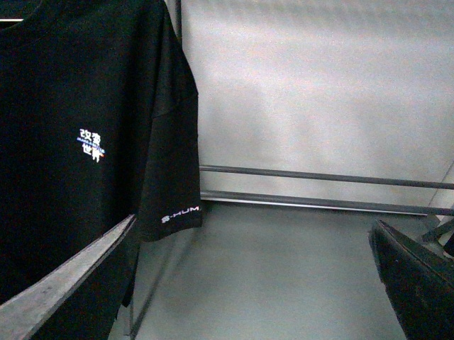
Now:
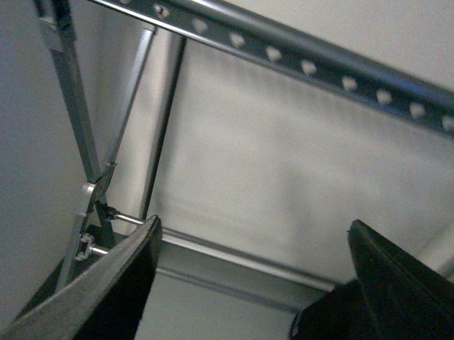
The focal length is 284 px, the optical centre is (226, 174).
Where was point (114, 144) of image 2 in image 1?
hidden
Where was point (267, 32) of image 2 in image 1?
out of view
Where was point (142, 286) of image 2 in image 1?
on the gripper
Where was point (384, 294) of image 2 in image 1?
on the gripper
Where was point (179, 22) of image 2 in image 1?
out of view
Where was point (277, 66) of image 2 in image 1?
out of view
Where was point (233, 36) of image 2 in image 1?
out of view
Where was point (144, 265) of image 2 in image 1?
on the gripper
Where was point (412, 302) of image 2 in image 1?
on the gripper
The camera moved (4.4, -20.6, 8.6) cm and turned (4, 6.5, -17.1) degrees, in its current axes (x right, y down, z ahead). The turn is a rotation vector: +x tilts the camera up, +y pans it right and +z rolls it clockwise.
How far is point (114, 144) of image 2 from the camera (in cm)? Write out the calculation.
Same point in image 1: hidden, so can't triangulate
Estimated depth ≈ 90.9 cm
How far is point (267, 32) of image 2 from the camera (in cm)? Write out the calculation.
Same point in image 1: out of view, so can't triangulate
Estimated depth ≈ 36.4 cm
